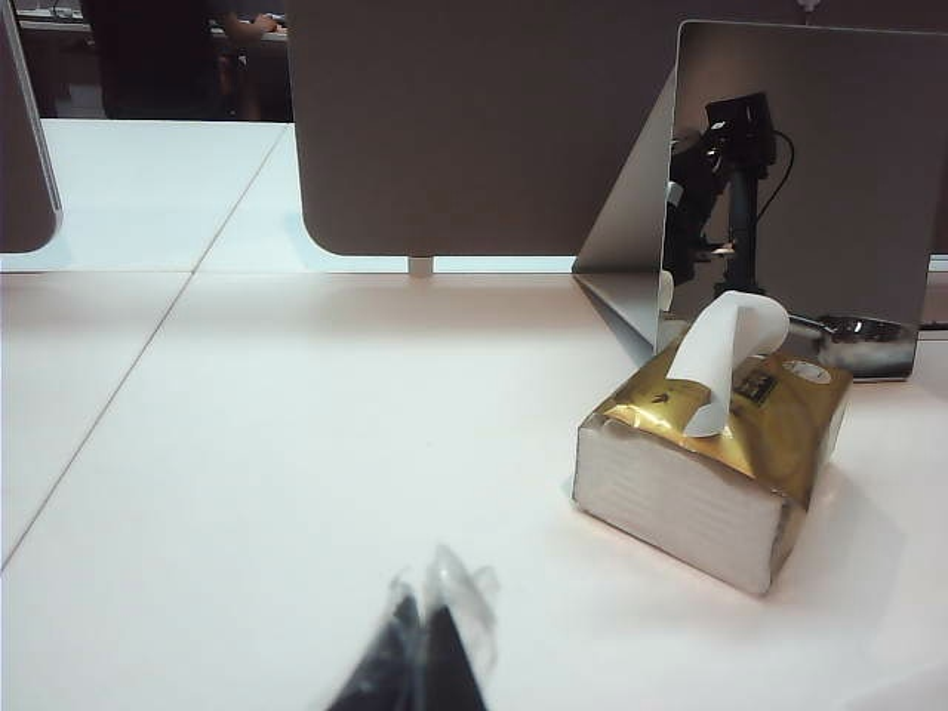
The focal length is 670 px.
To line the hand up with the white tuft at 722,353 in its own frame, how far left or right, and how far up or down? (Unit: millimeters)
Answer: 113 right, 65 down
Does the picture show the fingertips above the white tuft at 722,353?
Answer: no
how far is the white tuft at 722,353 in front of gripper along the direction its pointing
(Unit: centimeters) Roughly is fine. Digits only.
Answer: 20
